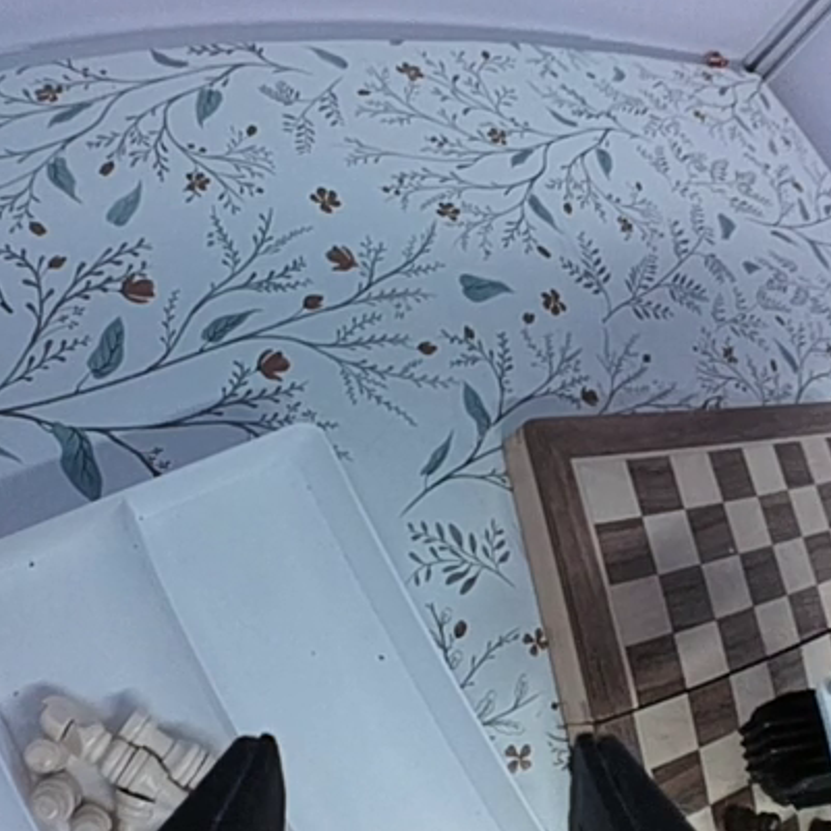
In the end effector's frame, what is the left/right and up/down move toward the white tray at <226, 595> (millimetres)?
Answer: You'd move 80 mm to the left and 94 mm down.
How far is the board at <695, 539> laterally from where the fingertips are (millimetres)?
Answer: Roughly 137 mm to the right.
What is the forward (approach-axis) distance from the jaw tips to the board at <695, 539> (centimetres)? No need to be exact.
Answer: 22 cm along the approach axis.
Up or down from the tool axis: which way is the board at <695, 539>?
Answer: In the tool frame, pointing straight at the board at <695, 539> requires the gripper to move down.
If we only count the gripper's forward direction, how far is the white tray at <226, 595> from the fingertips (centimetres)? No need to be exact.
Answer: 15 cm from the fingertips.
